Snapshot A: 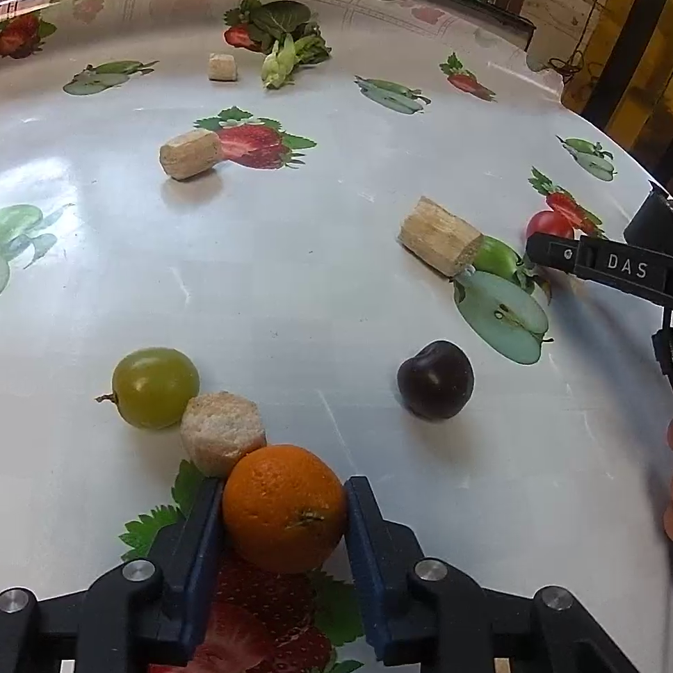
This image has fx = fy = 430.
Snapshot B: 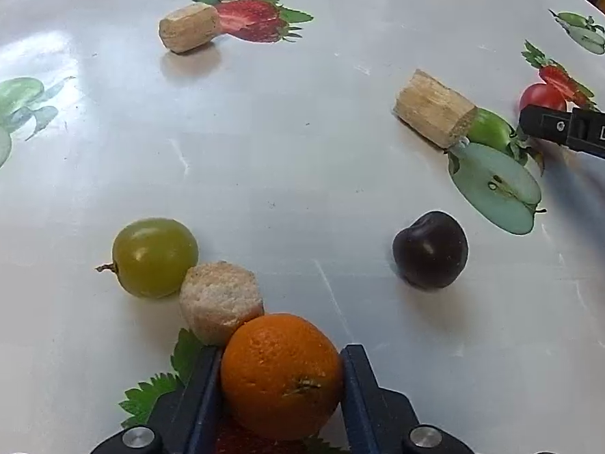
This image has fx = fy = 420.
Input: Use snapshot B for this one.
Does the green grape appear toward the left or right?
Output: Left.
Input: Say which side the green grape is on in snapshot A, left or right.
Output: Left.
